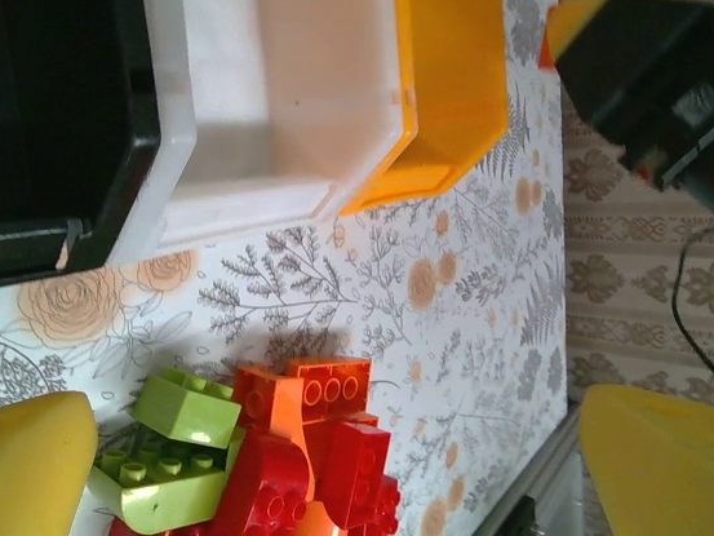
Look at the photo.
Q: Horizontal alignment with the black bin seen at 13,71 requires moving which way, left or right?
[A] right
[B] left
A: B
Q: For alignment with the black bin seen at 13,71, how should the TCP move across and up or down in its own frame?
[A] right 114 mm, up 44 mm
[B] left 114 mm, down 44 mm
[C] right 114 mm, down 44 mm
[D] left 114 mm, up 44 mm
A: D
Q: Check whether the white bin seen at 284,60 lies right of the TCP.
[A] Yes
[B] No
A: B
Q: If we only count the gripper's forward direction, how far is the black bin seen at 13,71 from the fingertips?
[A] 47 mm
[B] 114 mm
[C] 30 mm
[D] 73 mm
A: B
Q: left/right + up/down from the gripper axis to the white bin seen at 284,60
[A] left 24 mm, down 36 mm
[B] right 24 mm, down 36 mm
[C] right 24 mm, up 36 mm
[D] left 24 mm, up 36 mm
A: D
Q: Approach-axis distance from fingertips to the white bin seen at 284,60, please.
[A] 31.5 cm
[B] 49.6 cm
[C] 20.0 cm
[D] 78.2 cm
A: C
